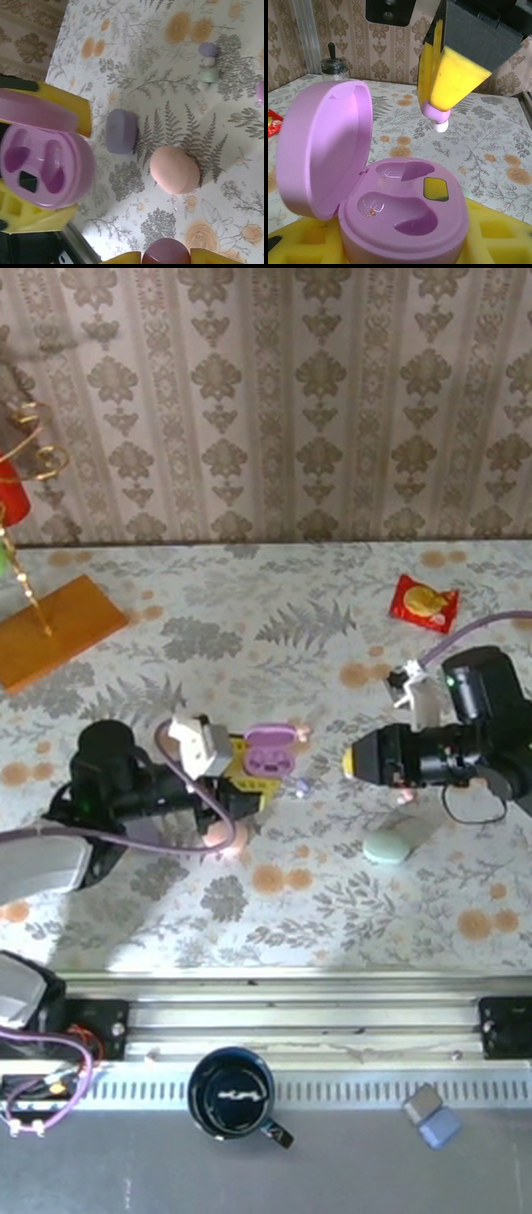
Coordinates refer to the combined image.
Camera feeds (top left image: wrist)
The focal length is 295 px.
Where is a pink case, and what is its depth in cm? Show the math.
Location: (174, 169)
Edge pixels: (155, 151), (194, 190)
Apparent size = sqrt((194 - 155)**2 + (190 - 151)**2) = 55 px
Physical size ~ 5.9 cm
Distance = focal length * physical size / apparent size = 295 * 5.9 / 55 = 31.6 cm
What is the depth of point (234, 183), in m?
0.276
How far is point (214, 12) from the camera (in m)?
0.321
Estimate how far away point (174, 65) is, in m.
0.355
